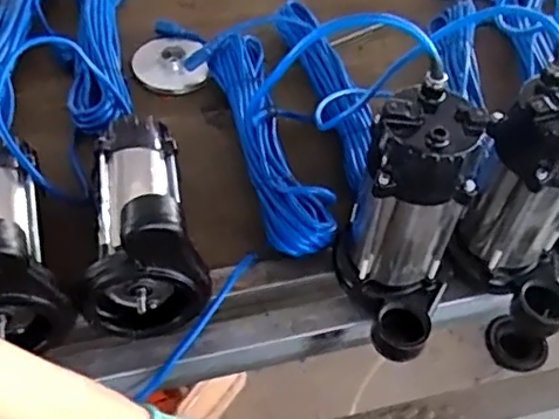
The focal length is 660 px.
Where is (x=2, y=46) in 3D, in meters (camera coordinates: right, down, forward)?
(-0.374, -0.221, 0.900)

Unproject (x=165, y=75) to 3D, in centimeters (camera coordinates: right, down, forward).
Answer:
(-15.8, -18.7, 92.6)

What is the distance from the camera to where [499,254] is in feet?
2.28

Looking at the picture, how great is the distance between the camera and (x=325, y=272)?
74.5cm

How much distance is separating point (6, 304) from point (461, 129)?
1.391ft

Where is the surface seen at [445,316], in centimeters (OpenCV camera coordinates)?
(18.5, 11.9, 73.8)

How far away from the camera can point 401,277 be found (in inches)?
27.33

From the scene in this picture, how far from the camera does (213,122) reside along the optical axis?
883mm

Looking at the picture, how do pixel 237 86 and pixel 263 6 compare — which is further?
pixel 263 6

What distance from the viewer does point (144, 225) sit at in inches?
22.29

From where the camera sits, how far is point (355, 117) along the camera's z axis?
803 mm

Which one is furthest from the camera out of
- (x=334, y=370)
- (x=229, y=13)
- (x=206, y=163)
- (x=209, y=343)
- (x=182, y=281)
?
(x=334, y=370)

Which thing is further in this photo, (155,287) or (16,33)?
(16,33)

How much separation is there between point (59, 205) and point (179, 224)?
0.21 metres

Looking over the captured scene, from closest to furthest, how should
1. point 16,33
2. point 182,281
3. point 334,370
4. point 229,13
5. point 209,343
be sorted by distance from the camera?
point 182,281
point 209,343
point 16,33
point 229,13
point 334,370

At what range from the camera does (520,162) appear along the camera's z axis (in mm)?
600

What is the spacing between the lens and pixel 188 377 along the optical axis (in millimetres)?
681

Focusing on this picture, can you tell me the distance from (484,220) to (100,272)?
397mm

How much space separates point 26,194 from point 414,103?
1.357ft

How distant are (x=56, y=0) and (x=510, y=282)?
77.1cm

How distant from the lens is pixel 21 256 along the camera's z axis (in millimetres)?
555

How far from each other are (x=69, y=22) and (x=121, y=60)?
0.483 feet

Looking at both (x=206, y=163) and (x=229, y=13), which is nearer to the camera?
(x=206, y=163)
